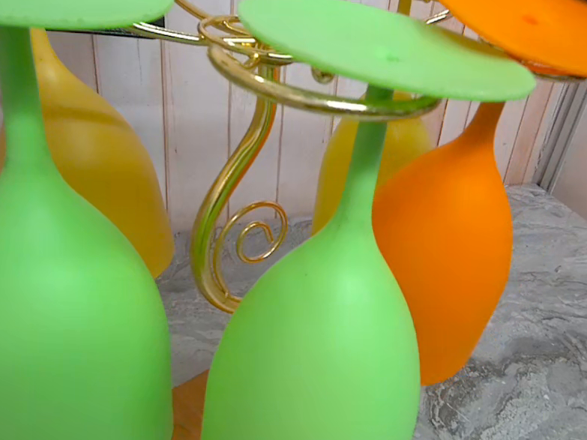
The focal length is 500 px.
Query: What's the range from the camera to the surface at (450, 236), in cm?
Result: 18.7 cm from the camera.
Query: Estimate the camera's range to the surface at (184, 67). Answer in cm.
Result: Around 59.3 cm.
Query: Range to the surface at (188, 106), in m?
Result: I'd estimate 0.613 m.
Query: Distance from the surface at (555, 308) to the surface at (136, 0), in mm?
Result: It comes to 604 mm.
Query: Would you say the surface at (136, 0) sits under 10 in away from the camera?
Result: yep
